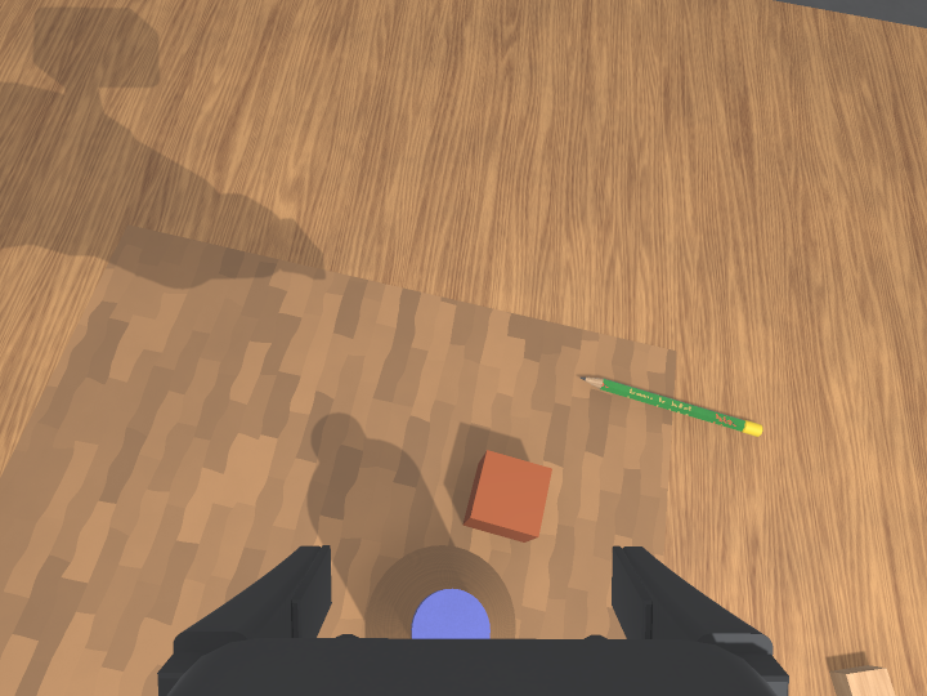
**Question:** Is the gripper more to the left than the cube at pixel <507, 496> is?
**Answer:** Yes

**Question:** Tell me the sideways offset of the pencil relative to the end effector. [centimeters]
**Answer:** right: 15.4

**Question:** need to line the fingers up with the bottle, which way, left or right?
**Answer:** left

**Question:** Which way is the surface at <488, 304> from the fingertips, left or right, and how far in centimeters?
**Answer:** right: 1.4

